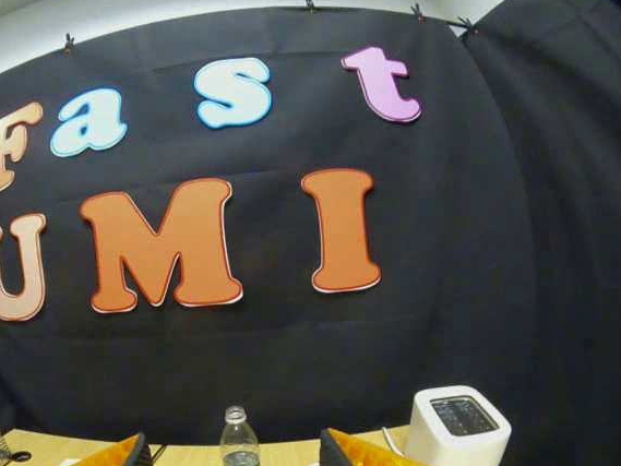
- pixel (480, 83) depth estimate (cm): 87.8
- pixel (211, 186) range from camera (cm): 74.7
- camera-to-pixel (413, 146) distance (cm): 83.6
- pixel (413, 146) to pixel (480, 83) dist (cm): 39.8
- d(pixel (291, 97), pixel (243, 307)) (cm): 57.9
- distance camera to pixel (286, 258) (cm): 76.6
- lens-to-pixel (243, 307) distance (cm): 74.4
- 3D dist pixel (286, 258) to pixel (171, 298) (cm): 27.7
